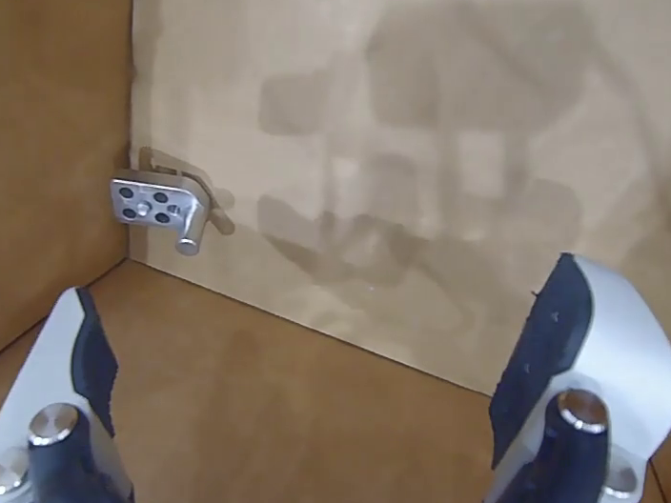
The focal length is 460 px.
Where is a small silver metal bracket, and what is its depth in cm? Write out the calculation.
Location: (147, 199)
Opposite edges: (110, 194), (206, 221)
Apparent size = √((206 − 110)² + (221 − 194)²) = 100 px
True size ≈ 4.5 cm
Distance = focal length × true size ÷ apparent size = 460 × 4.5 ÷ 100 = 20.7 cm
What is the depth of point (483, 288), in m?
0.197
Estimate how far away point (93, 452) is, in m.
0.075
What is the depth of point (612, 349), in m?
0.077
